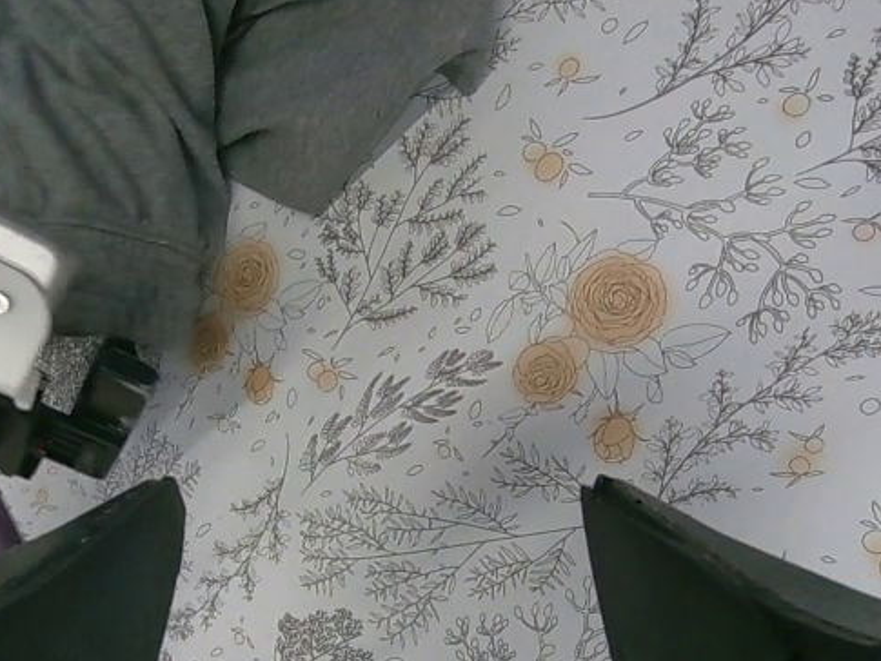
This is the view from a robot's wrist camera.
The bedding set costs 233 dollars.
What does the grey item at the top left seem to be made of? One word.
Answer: Fabric
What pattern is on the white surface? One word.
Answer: Floral
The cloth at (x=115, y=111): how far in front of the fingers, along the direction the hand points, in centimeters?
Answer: 21.1 centimetres
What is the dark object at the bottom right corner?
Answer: A gripper finger
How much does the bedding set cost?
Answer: 233 dollars
